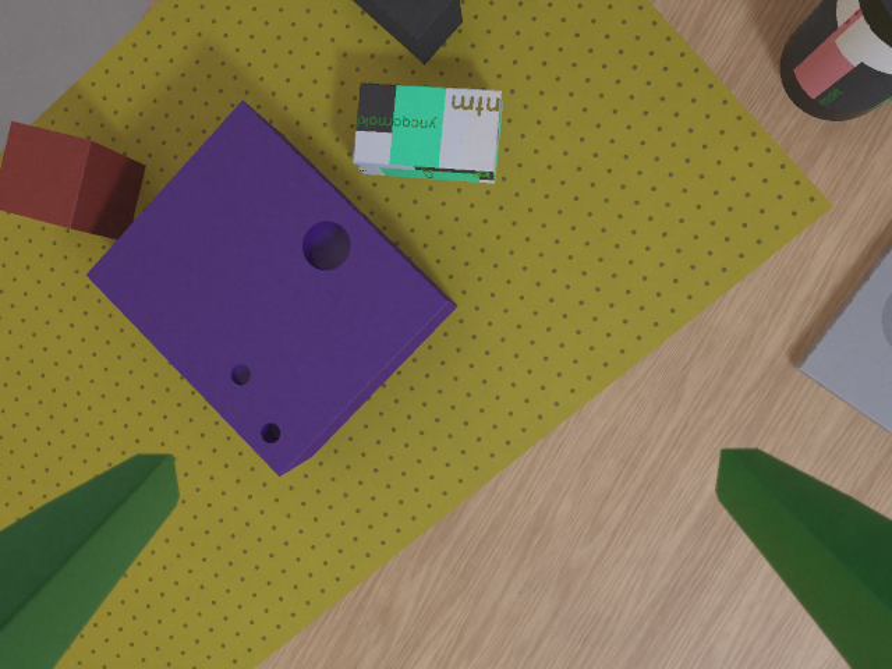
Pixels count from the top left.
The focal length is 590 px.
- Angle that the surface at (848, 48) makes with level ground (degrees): 90°
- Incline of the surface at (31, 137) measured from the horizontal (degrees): 0°
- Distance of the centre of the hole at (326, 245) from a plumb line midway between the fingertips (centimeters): 11 cm
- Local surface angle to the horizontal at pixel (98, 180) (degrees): 90°
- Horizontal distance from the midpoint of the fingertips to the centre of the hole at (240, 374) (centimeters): 13 cm
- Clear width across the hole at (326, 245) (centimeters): 3 cm
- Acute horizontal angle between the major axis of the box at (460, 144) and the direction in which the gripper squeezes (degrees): 6°
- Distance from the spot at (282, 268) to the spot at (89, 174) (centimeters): 13 cm
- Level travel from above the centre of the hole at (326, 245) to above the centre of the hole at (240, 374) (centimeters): 8 cm
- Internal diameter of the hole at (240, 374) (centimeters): 1 cm
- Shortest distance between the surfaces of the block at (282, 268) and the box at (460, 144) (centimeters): 2 cm
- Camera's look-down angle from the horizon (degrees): 84°
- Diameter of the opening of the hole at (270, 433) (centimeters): 1 cm
